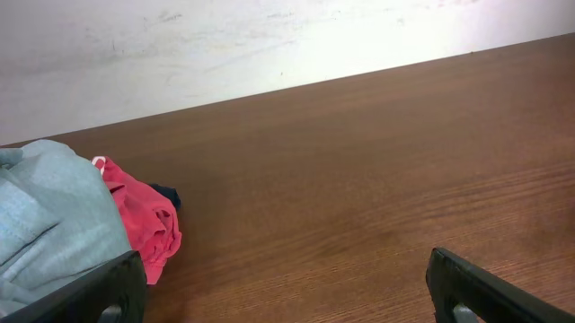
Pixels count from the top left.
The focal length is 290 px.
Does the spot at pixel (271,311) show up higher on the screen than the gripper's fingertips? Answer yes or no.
no
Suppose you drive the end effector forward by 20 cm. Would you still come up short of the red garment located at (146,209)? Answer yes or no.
no
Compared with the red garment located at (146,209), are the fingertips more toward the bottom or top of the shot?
bottom
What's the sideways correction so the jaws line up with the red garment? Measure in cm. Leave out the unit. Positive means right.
-13.2
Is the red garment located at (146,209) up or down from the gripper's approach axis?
down
